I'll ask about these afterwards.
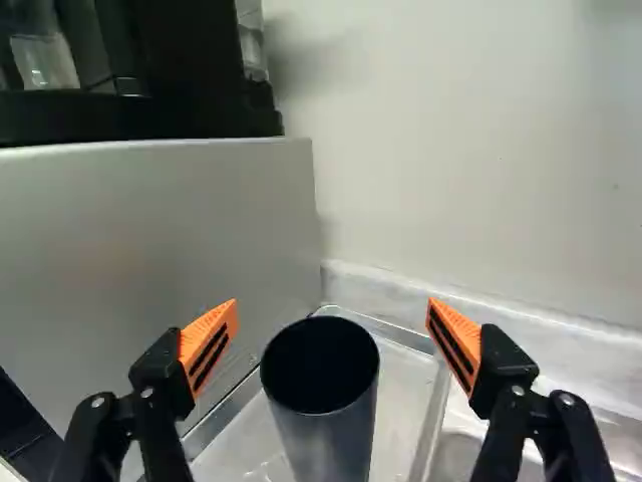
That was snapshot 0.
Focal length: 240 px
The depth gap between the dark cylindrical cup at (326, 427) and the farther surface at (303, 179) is 0.203 m.
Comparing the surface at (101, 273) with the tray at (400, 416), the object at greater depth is the tray at (400, 416).
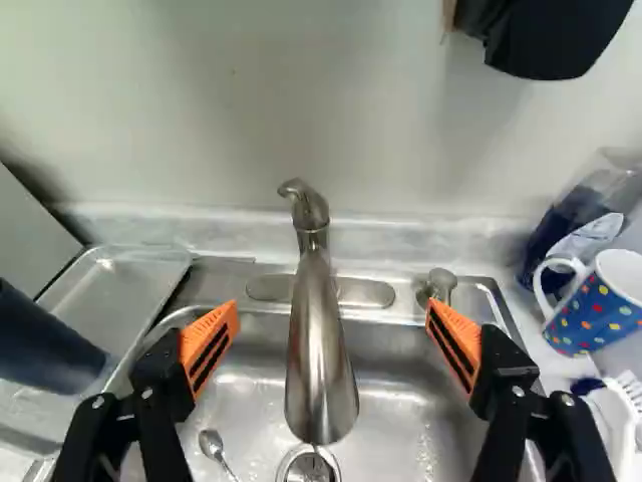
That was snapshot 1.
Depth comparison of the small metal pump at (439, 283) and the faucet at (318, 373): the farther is the small metal pump.
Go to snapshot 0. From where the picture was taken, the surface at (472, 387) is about 0.120 m away.
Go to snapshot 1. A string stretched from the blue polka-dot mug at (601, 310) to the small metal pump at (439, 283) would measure 0.173 m.
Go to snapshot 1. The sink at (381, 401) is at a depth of 0.478 m.
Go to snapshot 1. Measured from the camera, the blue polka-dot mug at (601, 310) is 0.260 m away.
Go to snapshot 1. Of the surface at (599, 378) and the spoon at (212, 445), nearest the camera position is the surface at (599, 378).
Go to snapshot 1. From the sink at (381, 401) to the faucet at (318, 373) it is 0.412 m.
